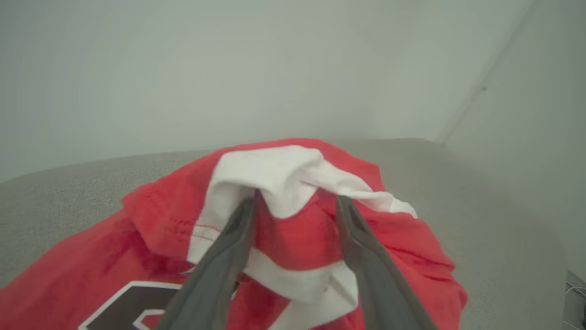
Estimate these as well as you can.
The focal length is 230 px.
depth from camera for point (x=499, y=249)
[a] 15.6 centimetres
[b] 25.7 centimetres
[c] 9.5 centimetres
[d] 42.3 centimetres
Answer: b
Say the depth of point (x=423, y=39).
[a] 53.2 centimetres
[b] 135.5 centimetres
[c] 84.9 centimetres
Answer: a
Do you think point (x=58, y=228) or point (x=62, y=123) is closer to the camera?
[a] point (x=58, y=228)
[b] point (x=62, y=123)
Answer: a
